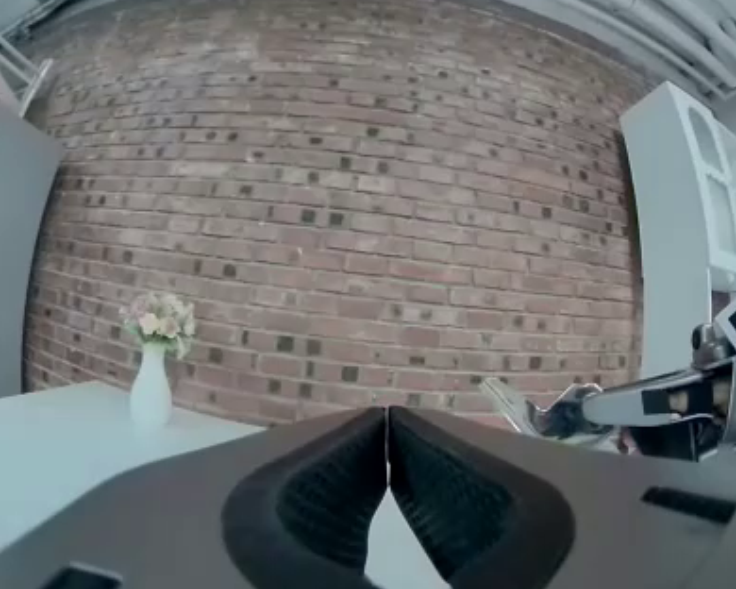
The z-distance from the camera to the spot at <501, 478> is 0.054 m.
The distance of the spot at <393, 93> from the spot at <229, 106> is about 0.576 m.
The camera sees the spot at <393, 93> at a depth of 0.839 m.
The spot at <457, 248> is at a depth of 0.811 m.
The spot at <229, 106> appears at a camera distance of 0.818 m.
